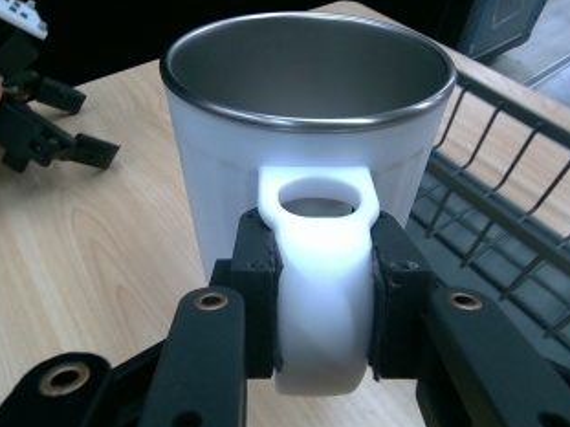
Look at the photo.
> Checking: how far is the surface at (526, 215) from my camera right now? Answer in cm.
31.9
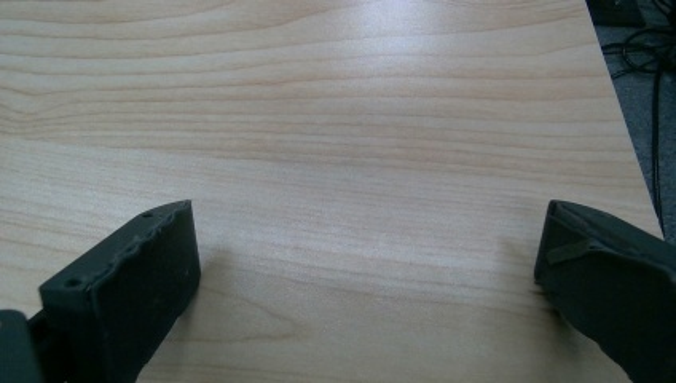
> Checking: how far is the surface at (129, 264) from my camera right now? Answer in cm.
6.1
